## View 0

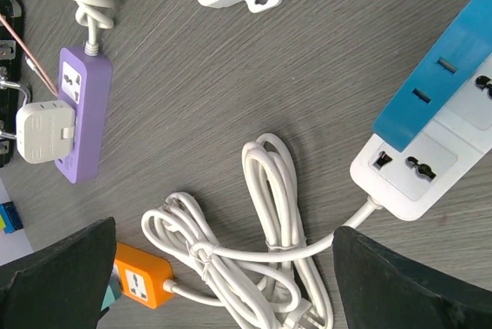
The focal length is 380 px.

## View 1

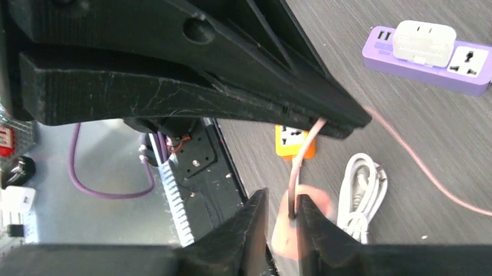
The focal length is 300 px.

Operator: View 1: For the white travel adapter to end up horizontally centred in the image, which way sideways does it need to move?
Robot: left
